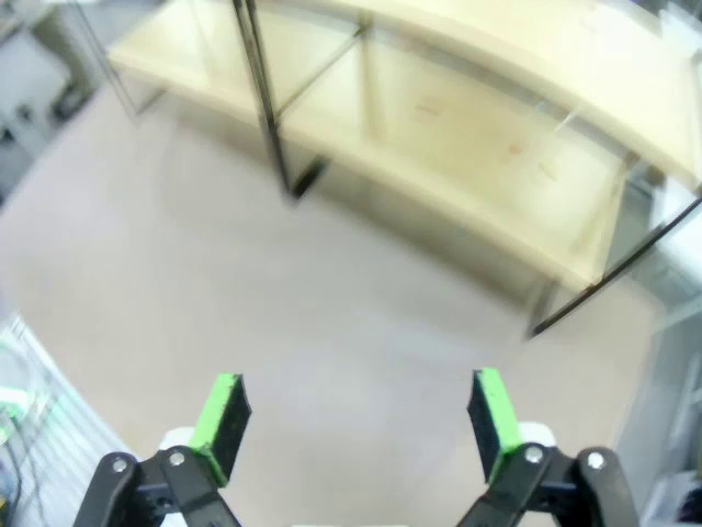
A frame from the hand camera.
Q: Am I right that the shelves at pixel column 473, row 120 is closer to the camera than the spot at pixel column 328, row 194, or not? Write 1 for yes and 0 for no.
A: 1
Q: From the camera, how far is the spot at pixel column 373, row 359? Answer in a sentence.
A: Along the camera's viewing axis, the spot at pixel column 373, row 359 is 503 mm out.
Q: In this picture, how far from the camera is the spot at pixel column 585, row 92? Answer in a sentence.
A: Seen from the camera, the spot at pixel column 585, row 92 lies at a depth of 211 mm.
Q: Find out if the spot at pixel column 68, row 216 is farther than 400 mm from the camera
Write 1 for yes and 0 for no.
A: 1
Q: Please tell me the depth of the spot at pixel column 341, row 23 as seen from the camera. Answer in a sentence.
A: From the lens, the spot at pixel column 341, row 23 is about 511 mm away.
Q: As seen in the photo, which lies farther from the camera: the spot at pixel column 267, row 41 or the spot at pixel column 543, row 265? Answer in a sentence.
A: Between the spot at pixel column 267, row 41 and the spot at pixel column 543, row 265, the greater distance from the camera belongs to the spot at pixel column 267, row 41.
